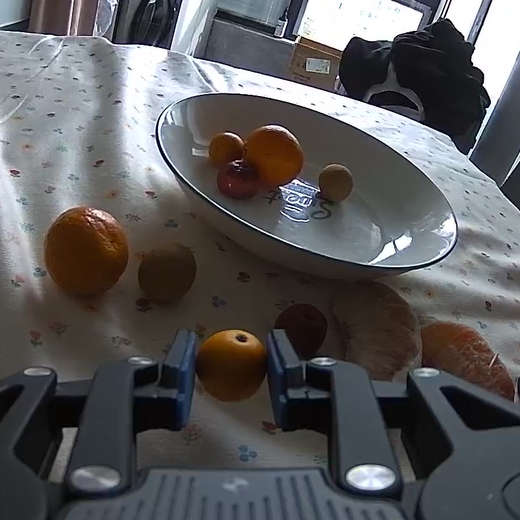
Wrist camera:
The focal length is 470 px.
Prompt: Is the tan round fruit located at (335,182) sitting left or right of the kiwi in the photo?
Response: Right.

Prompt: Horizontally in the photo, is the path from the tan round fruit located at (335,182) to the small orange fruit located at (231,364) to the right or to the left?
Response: Left.

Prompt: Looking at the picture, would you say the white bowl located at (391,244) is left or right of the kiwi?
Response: Right.

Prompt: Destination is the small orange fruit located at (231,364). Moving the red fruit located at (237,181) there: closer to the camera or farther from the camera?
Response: Closer.

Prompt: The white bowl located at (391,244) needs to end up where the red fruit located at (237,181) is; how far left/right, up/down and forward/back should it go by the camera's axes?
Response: Left 0.101 metres, up 0.039 metres, back 0.009 metres.

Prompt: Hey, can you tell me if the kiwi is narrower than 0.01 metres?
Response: No.

